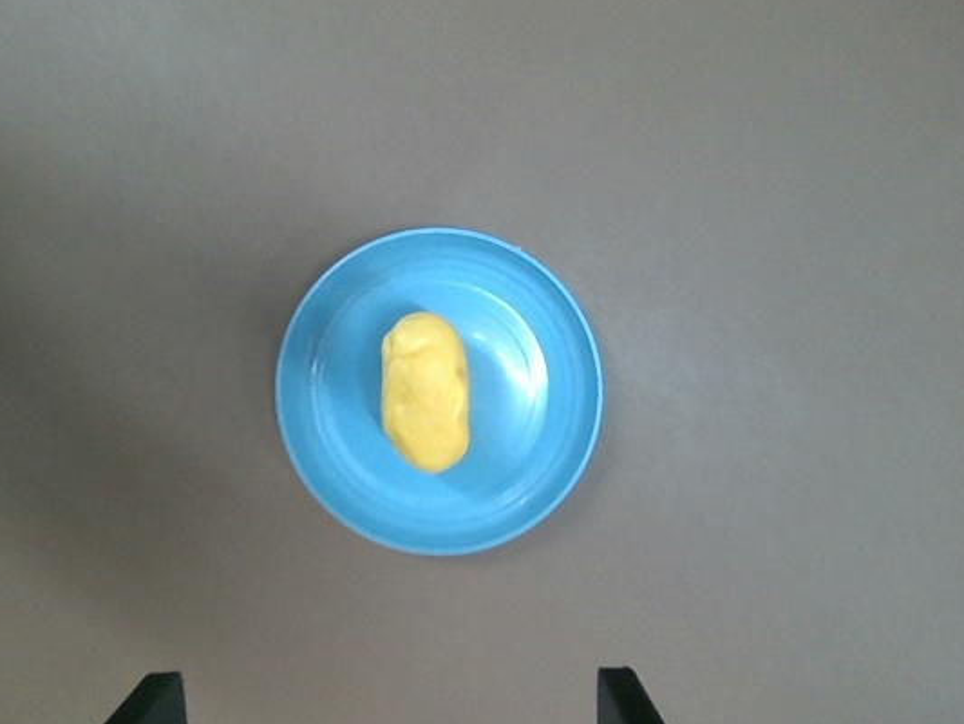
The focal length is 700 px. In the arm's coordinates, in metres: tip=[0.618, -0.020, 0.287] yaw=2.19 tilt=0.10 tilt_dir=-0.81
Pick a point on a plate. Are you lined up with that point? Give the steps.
Plate: at (543, 381)
Spot straight below the gripper: (460, 465)
Offset right in the image ≈ 0.051 m
Offset up in the image ≈ 0.052 m
Image right, in the arm's axes = (cos(yaw), sin(yaw)) = (cos(2.19), sin(2.19)) = (-0.580, 0.814)
Image up, in the arm's axes = (-sin(yaw), cos(yaw)) = (-0.814, -0.580)
Move = offset right × image right + offset up × image up = 0.051 × (-0.580, 0.814) + 0.052 × (-0.814, -0.580) = (-0.072, 0.011) m
New position = tip + move = (0.618, -0.020) + (-0.072, 0.011) = (0.546, -0.009) m
Length of the move = √((-0.072)² + 0.011²) = 0.073 m
Lined up (within 0.02 m)? 0.073 ≥ 0.02, so no
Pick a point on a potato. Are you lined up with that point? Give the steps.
Potato: at (424, 393)
Spot straight below the gripper: (460, 465)
Offset right in the image ≈ -0.018 m
Offset up in the image ≈ 0.049 m
Image right, in the arm's axes = (cos(yaw), sin(yaw)) = (cos(2.19), sin(2.19)) = (-0.580, 0.814)
Image up, in the arm's axes = (-sin(yaw), cos(yaw)) = (-0.814, -0.580)
Move = offset right × image right + offset up × image up = -0.018 × (-0.580, 0.814) + 0.049 × (-0.814, -0.580) = (-0.029, -0.043) m
New position = tip + move = (0.618, -0.020) + (-0.029, -0.043) = (0.589, -0.063) m
Length of the move = √((-0.029)² + (-0.043)²) = 0.052 m
Lined up (within 0.02 m)? 0.052 ≥ 0.02, so no
